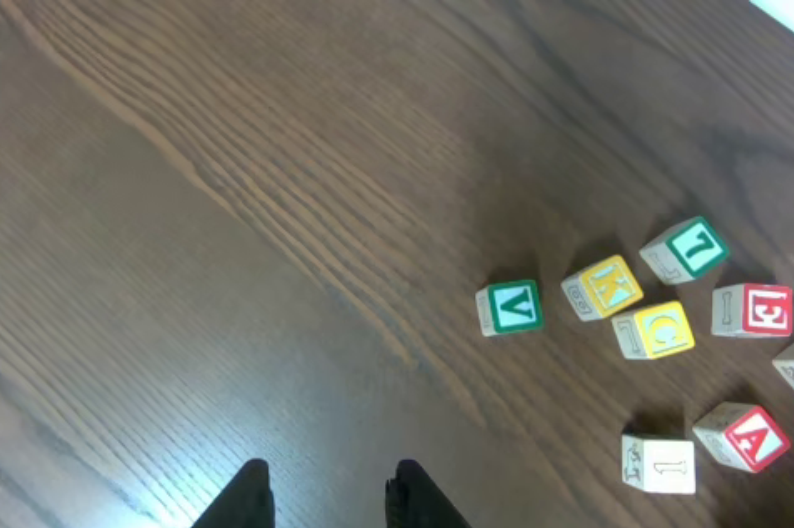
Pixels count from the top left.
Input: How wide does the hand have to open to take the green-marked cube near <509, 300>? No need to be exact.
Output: 4 cm
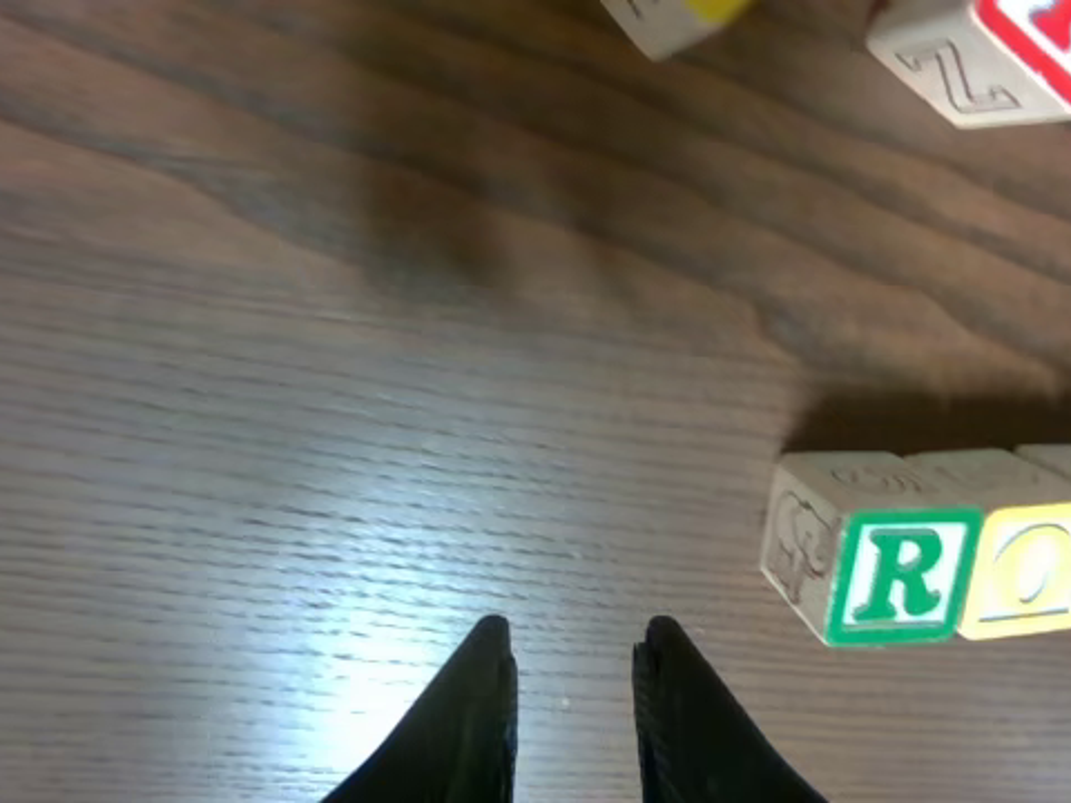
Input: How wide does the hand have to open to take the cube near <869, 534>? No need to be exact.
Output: 4 cm
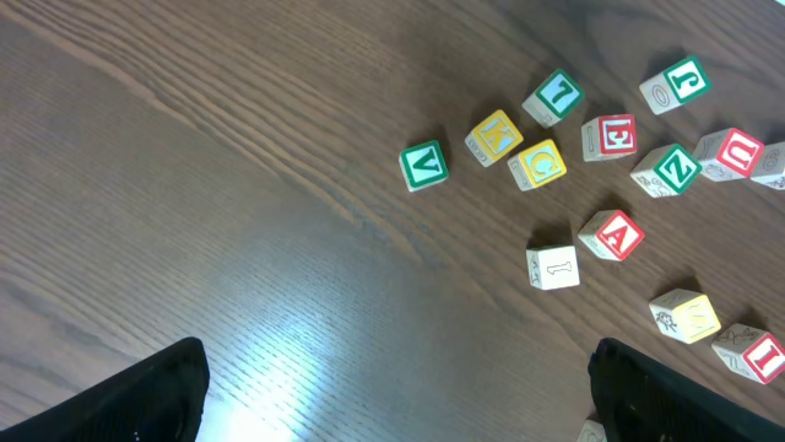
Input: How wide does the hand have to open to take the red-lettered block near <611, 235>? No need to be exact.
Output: 4 cm
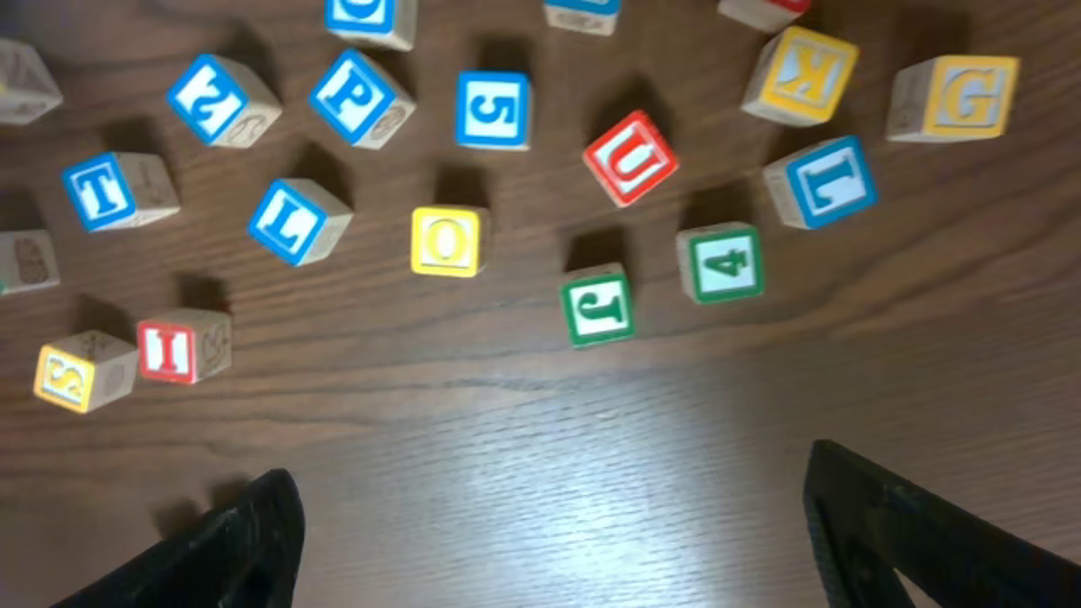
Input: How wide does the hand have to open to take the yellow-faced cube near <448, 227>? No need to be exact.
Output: 3 cm
